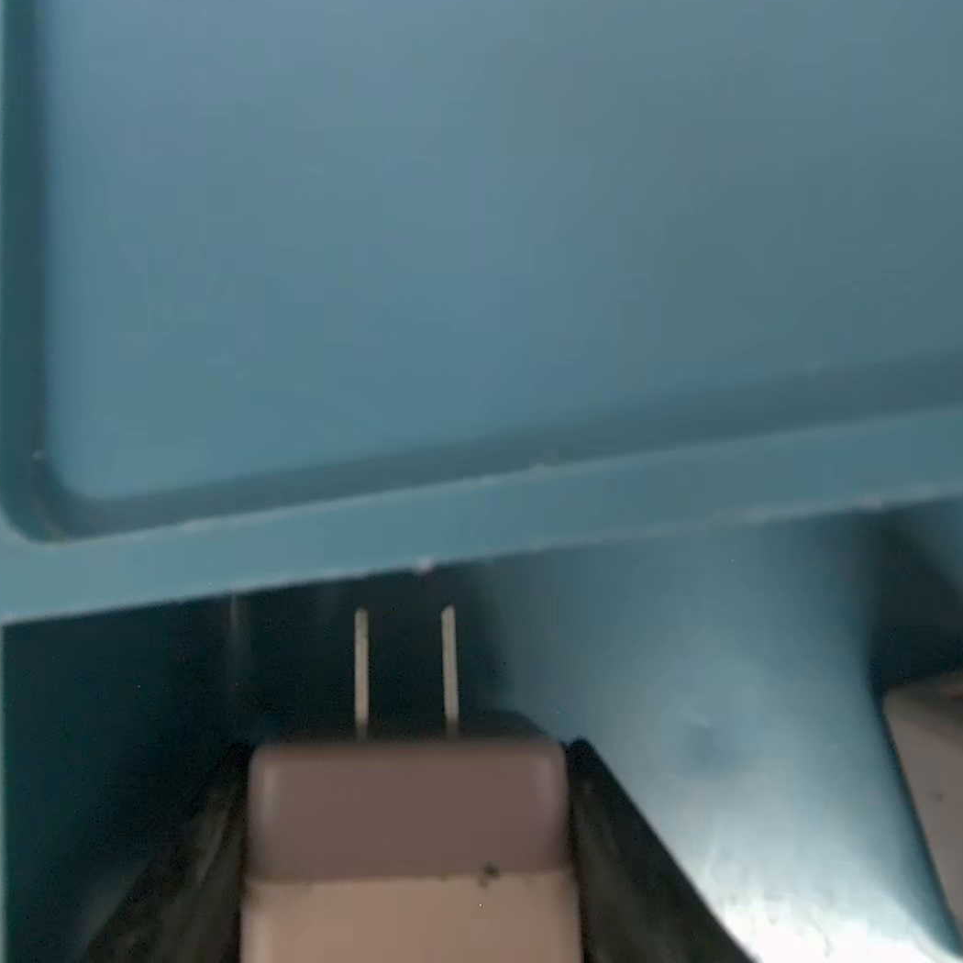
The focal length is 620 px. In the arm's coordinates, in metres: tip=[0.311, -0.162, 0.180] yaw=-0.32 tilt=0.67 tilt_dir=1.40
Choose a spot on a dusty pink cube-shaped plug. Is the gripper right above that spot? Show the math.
Dusty pink cube-shaped plug: at (404, 813)
Going straight down, the gripper lands at: (406, 767)
Error right in the picture ≈ 0.002 m
Error up in the picture ≈ 0.002 m
Picture right, in the arm's axes = (cos(yaw), sin(yaw)) = (cos(-0.32), sin(-0.32)) = (0.949, -0.315)
Picture up, in the arm's axes = (-sin(yaw), cos(yaw)) = (0.315, 0.949)
Move = error right × picture right + error up × picture up = 0.002 × (0.949, -0.315) + 0.002 × (0.315, 0.949) = (0.003, 0.001) m
Target = tip + move = (0.311, -0.162) + (0.003, 0.001) = (0.314, -0.161) m
Length of the move = √(0.003² + 0.001²) = 0.003 m
Lined up (within 0.02 m)? 0.003 < 0.02, so yes
